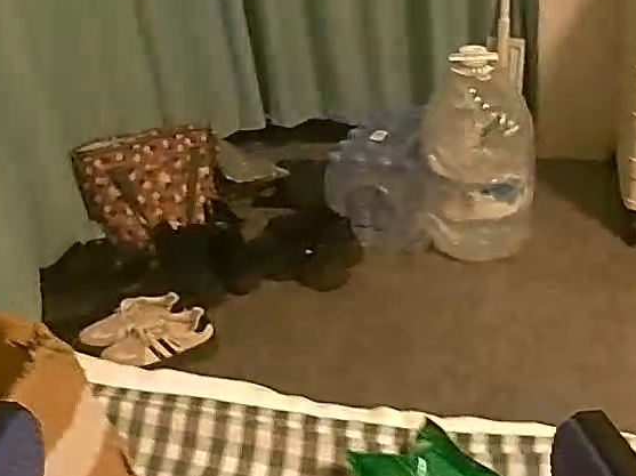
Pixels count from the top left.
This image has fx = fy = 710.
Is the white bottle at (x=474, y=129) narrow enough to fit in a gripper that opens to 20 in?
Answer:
Yes.
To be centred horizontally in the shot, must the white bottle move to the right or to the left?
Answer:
Left.
